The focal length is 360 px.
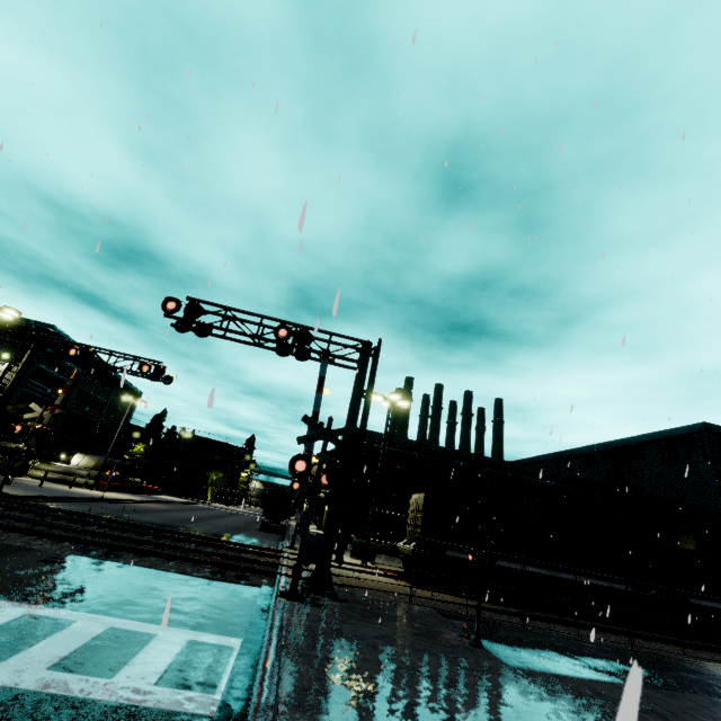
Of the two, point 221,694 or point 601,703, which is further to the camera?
point 601,703

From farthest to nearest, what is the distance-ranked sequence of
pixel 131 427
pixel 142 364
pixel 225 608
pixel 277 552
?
pixel 131 427, pixel 142 364, pixel 277 552, pixel 225 608

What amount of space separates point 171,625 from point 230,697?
120 inches

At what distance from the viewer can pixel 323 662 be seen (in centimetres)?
607

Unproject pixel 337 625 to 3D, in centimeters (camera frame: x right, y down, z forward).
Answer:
(-53, 607, 825)

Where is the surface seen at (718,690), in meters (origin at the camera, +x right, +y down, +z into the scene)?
(10.33, 9.52, 10.41)

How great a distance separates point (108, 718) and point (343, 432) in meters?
8.12

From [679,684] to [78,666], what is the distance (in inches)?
585

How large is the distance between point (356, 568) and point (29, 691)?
16.1 m

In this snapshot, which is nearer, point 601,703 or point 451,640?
point 601,703

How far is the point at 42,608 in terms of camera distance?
21.9 ft

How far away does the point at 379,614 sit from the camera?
32.9 ft

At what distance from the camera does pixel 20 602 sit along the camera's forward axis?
678cm

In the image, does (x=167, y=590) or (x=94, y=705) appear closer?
(x=94, y=705)

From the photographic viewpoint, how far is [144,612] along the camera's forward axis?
7.51 metres

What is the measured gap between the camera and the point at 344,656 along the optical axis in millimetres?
6535

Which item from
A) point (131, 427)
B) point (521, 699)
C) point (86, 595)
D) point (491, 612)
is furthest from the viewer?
point (131, 427)

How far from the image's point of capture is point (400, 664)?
6699mm

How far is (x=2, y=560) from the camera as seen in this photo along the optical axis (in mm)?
9070

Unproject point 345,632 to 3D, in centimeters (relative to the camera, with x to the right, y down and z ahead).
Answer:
(-33, 595, 788)

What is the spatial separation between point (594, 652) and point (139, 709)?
13.2 meters

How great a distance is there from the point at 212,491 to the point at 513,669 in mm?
78059

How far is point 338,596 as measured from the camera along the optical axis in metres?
11.2
